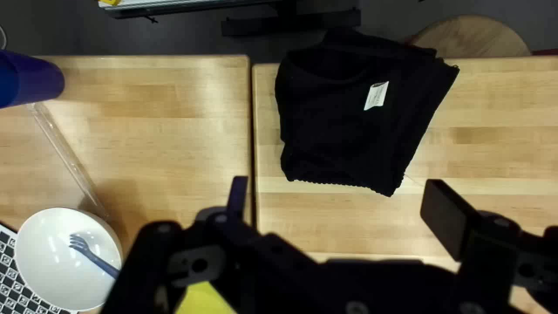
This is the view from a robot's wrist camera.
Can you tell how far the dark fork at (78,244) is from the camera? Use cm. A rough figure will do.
Close to 54 centimeters.

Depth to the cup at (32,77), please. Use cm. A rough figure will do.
45 centimeters from the camera.

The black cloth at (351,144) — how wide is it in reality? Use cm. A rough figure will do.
Around 22 centimeters, I'd say.

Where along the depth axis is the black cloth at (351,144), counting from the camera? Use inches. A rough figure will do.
Looks like 18 inches.

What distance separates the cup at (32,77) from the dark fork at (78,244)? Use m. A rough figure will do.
They're about 0.27 meters apart.

